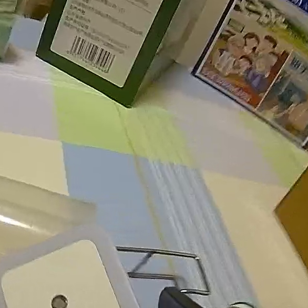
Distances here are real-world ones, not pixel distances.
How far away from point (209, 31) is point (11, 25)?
35.6 centimetres

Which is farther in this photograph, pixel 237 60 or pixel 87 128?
pixel 237 60

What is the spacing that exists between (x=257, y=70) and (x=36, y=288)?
523mm

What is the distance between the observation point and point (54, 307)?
15.4 centimetres

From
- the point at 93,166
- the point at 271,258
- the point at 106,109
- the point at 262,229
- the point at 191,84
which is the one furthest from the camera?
the point at 191,84

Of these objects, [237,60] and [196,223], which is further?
[237,60]

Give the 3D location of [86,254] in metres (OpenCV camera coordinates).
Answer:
(-0.028, 0.043, 0.162)

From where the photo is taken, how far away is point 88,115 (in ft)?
1.22

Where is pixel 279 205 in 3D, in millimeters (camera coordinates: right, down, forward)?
(135, 50, 399)

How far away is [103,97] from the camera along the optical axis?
1.373 ft

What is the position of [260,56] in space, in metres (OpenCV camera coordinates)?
(0.168, -0.150, 0.584)

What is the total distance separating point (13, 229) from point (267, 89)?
1.647 feet

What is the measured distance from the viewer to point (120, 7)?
1.239 feet

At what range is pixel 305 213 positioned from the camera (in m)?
0.37

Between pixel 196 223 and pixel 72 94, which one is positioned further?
pixel 72 94

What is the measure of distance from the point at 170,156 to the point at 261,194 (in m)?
0.12

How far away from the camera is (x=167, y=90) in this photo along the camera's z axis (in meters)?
0.52

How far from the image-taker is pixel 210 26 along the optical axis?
61.4 cm

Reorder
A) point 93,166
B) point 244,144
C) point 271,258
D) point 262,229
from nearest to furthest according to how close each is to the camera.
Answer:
1. point 93,166
2. point 271,258
3. point 262,229
4. point 244,144

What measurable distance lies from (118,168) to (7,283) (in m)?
0.18

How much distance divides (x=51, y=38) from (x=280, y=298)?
1.132ft

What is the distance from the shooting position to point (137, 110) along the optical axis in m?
0.43

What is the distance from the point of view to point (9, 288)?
160 mm
